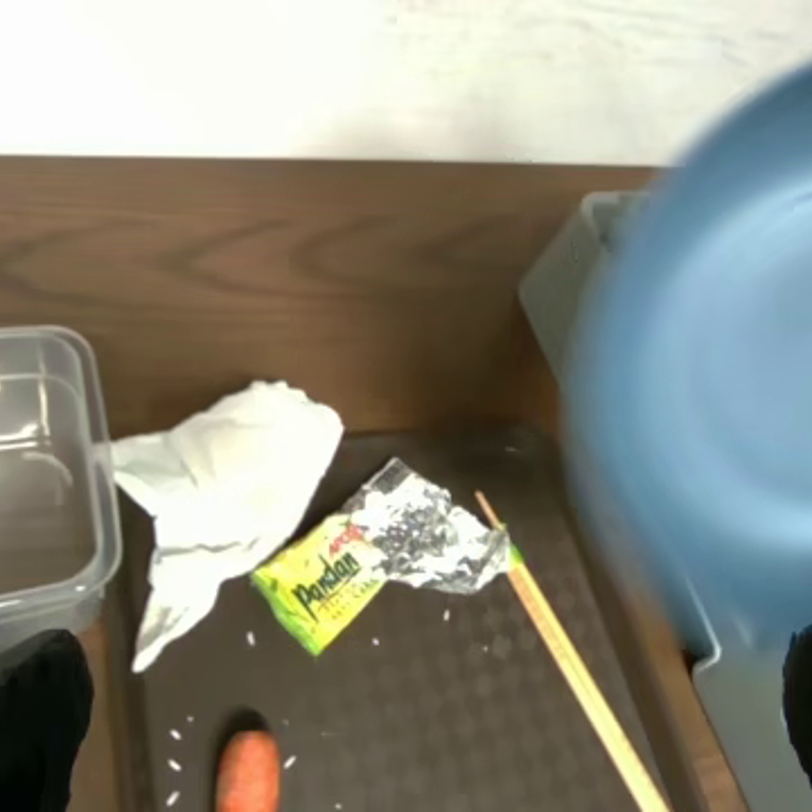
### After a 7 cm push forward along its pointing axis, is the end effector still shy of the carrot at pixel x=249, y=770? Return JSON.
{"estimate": true}

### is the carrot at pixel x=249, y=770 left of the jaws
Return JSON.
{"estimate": true}

